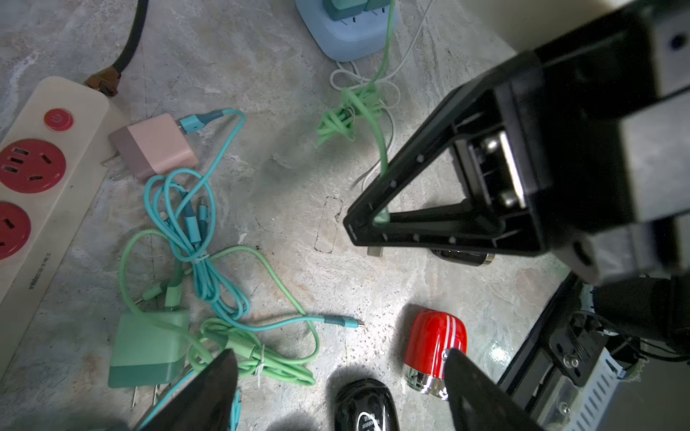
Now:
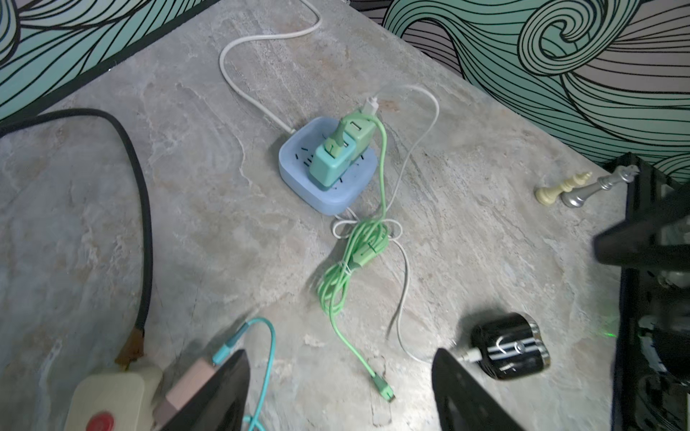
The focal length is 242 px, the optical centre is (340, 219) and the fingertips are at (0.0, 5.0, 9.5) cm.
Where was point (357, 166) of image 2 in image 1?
[374, 15]
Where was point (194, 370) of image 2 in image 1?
[159, 117]
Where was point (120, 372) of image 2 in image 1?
[87, 87]
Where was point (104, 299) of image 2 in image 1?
[87, 37]
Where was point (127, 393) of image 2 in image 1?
[90, 105]
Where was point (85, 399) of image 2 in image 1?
[48, 93]
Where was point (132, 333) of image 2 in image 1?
[109, 68]
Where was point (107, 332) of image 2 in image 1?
[84, 66]
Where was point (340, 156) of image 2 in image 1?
out of view
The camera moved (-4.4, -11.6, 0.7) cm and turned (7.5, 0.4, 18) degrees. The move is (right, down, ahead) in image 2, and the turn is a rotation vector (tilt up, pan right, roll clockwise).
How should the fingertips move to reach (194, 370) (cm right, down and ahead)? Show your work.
In image 1: (159, 117)
Lens distortion: small, but non-square pixels can throw off triangulation
Depth ~ 19.4 cm
Right of the camera ~ -11.7 cm
Down from the camera ~ 11.4 cm
Offset = (right, down, depth) - fingertips = (-11.7, 11.4, 19.4) - (0.0, 5.0, 9.5) = (-11.7, 6.4, 9.9) cm
Between the fingers? no
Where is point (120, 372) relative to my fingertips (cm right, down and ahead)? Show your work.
In image 1: (87, 87)
Lens distortion: small, but non-square pixels can throw off triangulation
Depth ~ 18.5 cm
Right of the camera ~ -16.9 cm
Down from the camera ~ 11.0 cm
Offset = (right, down, depth) - fingertips = (-16.9, 11.0, 18.5) - (0.0, 5.0, 9.5) = (-16.9, 6.0, 9.0) cm
Between the fingers? no
